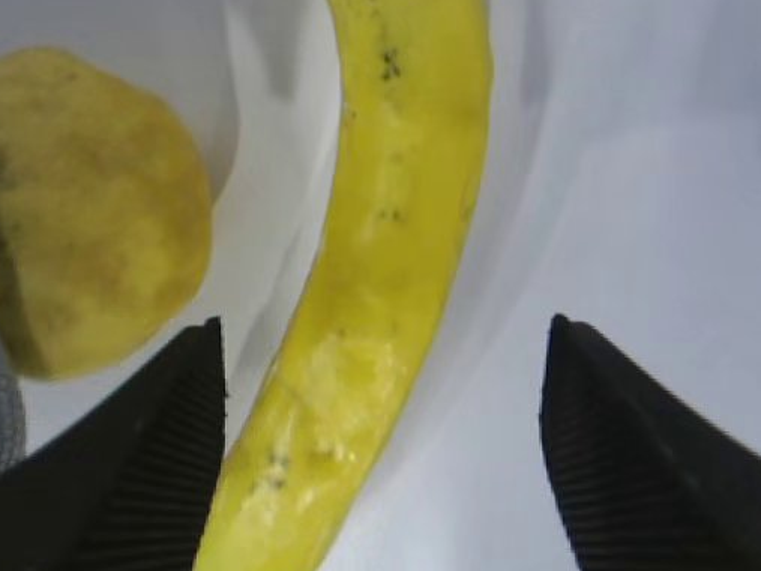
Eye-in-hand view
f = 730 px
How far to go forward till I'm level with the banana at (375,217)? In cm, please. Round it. 5
